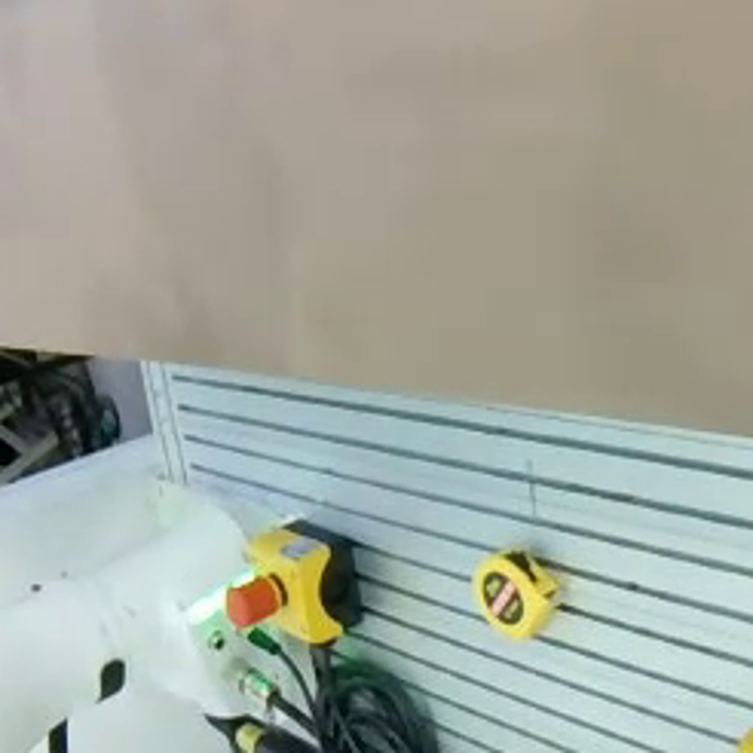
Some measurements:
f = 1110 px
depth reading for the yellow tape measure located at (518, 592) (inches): 29.6
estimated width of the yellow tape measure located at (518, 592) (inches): 2.4
